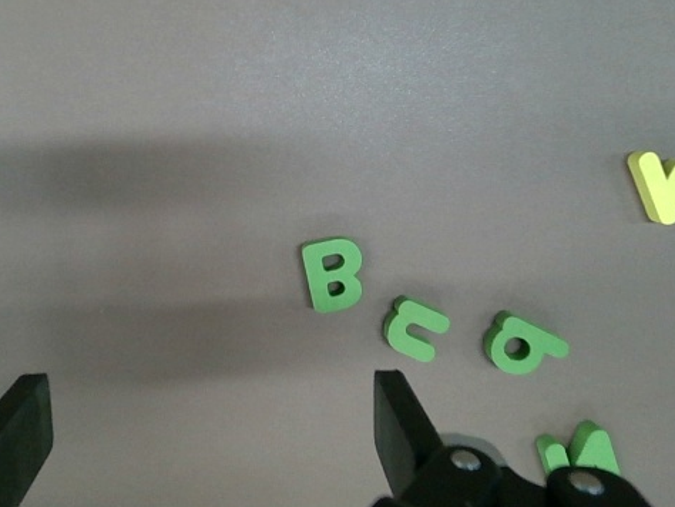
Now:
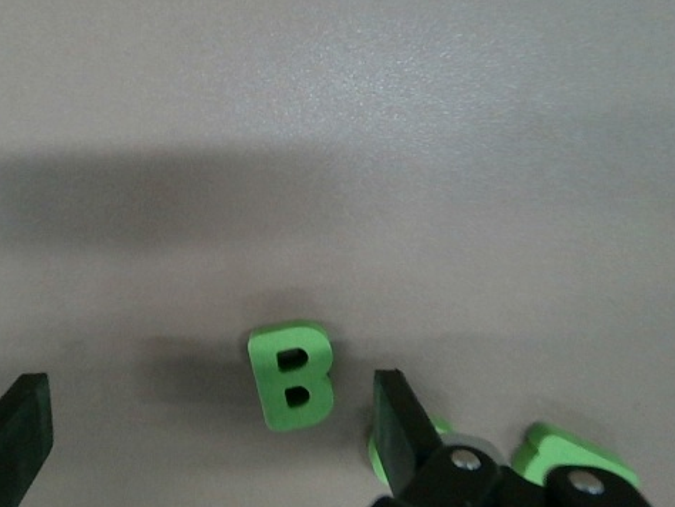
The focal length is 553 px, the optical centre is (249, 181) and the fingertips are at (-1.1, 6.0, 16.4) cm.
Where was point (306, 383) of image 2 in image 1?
[343, 279]
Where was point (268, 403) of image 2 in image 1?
[315, 292]
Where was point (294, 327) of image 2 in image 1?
[335, 239]
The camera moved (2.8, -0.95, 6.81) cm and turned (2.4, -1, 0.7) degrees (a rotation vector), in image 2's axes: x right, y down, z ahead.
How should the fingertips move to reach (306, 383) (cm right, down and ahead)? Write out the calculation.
Match in image 1: (343, 279)
Lens distortion: small
Corrected for the turn = (343, 279) rotated by (-2.4, 1, -0.7) degrees = (355, 302)
Shift in y = 302 − 383 = -81 px
Pixels from centre = 302 − 181 = 121 px
Depth = (focal length × move down − pixels from centre × move ahead) ÷ shift = (553 × (-0.95) − 121 × 6.81) ÷ (-81) = (-525.35 − 824.01) ÷ (-81) = -1349.36 ÷ (-81) = 16.7 cm
Right of the camera = (x − centre x) × depth ÷ focal length = (306 − 249) × 16.7 ÷ 553 = 1.7 cm
Down from the camera = (y − centre y) × depth ÷ focal length = (383 − 181) × 16.7 ÷ 553 = 6.1 cm
From the fingertips = (right, down, depth) − fingertips = (1.7, 6.1, 16.7) − (-1.1, 6.0, 16.4) = (2.8, 0.1, 0.3) cm
Between the fingers? maybe
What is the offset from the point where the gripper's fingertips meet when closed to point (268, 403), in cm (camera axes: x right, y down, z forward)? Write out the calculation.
Match in image 1: (315, 292)
Lens distortion: small
Corrected for the turn = (315, 292) rotated by (-2.4, 1, -0.7) degrees = (327, 316)
Shift in y = 316 − 403 = -87 px
Pixels from centre = 316 − 181 = 135 px
Depth = (focal length × move down − pixels from centre × move ahead) ÷ shift = (553 × (-0.95) − 135 × 6.81) ÷ (-87) = (-525.35 − 919.35) ÷ (-87) = -1444.7 ÷ (-87) = 16.6 cm
Right of the camera = (x − centre x) × depth ÷ focal length = (268 − 249) × 16.6 ÷ 553 = 0.6 cm
Down from the camera = (y − centre y) × depth ÷ focal length = (403 − 181) × 16.6 ÷ 553 = 6.7 cm
From the fingertips = (right, down, depth) − fingertips = (0.6, 6.7, 16.6) − (-1.1, 6.0, 16.4) = (1.7, 0.7, 0.2) cm
Between the fingers? yes
